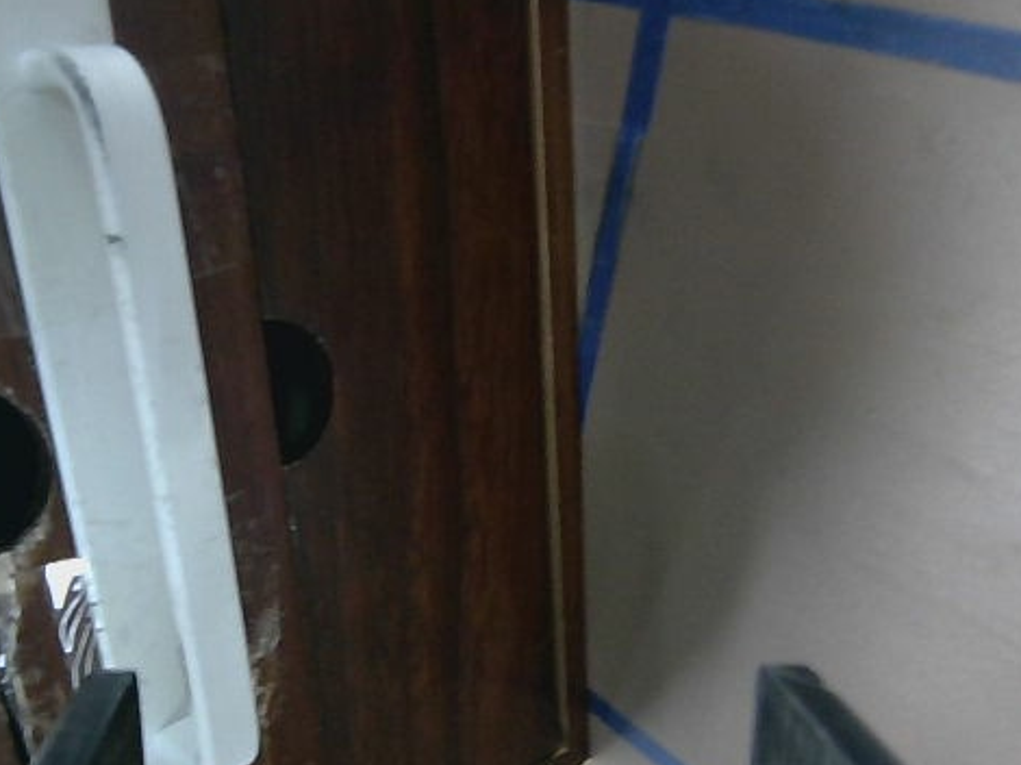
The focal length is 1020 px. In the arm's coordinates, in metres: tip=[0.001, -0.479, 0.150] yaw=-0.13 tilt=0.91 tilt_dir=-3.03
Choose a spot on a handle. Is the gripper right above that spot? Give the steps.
Handle: pixel (77, 131)
Spot straight below the gripper: (930, 429)
Gap right in the image: about -0.107 m
Gap up in the image: about 0.075 m
Image right, in the arm's axes = (cos(yaw), sin(yaw)) = (cos(-0.13), sin(-0.13)) = (0.992, -0.130)
Image up, in the arm's axes = (-sin(yaw), cos(yaw)) = (0.130, 0.992)
Move = gap right * image right + gap up * image up = -0.107 * (0.992, -0.130) + 0.075 * (0.130, 0.992) = (-0.096, 0.088) m
Target = tip + move = (0.001, -0.479) + (-0.096, 0.088) = (-0.095, -0.391) m
Distance to move = sqrt((-0.096)^2 + 0.088^2) = 0.130 m
Lined up (within 0.02 m)? 0.130 >= 0.02, so no
